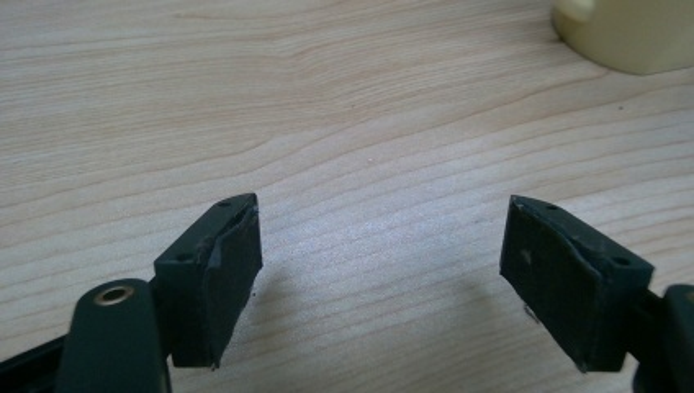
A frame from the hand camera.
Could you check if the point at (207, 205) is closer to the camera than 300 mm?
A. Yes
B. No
A
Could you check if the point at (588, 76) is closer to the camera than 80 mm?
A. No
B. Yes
A
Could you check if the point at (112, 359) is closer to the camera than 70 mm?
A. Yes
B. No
A
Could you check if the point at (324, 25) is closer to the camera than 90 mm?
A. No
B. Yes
A
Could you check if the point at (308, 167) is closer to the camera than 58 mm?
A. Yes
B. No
B
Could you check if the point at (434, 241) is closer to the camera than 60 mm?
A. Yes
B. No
B
